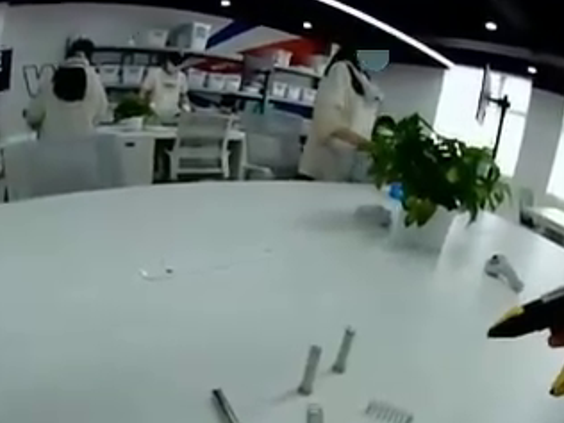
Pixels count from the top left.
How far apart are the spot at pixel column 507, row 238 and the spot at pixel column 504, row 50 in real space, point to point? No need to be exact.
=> 15 feet
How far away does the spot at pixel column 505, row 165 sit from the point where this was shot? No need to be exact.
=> 17 feet
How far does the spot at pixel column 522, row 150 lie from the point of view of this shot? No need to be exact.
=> 16 feet
